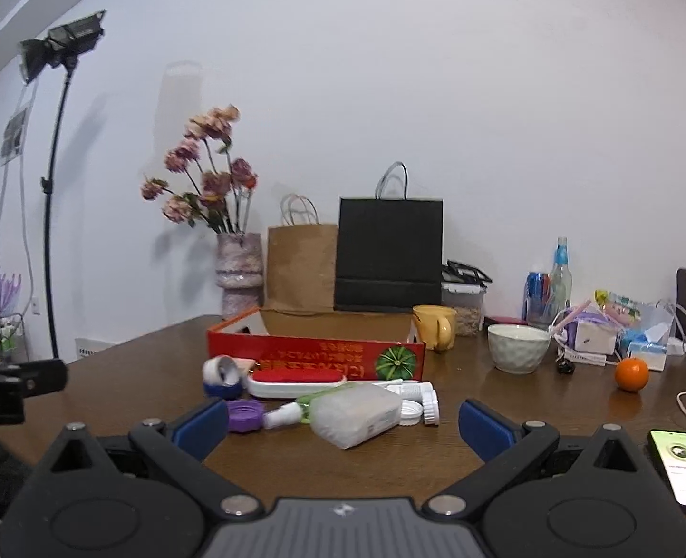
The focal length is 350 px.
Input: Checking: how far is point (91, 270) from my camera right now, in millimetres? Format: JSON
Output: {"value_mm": 1169}
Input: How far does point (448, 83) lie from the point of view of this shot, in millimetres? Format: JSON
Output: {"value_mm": 866}
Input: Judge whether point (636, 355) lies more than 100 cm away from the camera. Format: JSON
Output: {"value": false}
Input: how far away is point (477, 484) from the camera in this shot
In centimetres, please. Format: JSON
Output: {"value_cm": 5.8}
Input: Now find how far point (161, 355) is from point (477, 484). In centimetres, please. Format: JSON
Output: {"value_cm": 66.9}
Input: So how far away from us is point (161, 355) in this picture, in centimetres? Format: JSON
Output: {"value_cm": 60.2}
